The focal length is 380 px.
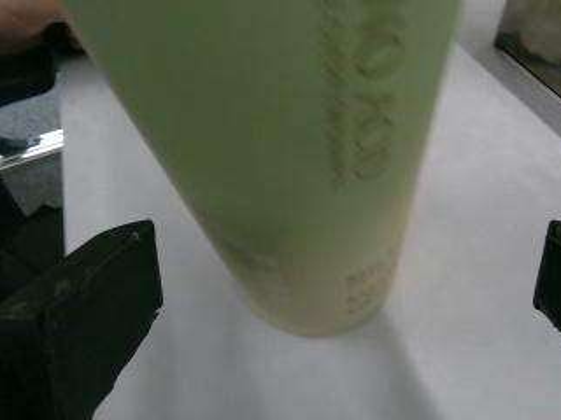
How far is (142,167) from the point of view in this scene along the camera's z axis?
9.65 inches

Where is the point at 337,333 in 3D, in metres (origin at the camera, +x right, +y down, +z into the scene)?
(0.026, 0.055, 0.168)

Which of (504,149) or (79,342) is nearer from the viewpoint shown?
(79,342)

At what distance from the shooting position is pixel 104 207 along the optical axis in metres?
0.232

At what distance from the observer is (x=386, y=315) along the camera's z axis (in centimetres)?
17.0

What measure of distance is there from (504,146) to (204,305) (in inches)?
7.38

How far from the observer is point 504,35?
0.246 m

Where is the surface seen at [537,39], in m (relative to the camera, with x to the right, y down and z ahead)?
(0.159, -0.106, 0.221)

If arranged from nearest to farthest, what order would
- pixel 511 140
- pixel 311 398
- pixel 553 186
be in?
pixel 311 398
pixel 553 186
pixel 511 140

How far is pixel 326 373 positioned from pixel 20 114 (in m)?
1.470

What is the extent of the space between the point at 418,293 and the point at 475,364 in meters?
0.038

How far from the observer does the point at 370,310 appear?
0.164 meters

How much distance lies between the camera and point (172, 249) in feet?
0.683

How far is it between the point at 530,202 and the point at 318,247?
0.147m

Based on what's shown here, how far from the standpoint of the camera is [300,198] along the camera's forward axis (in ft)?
0.291

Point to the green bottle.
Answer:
(293, 158)

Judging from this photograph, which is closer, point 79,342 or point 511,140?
point 79,342

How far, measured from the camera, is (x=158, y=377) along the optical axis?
17.3 centimetres
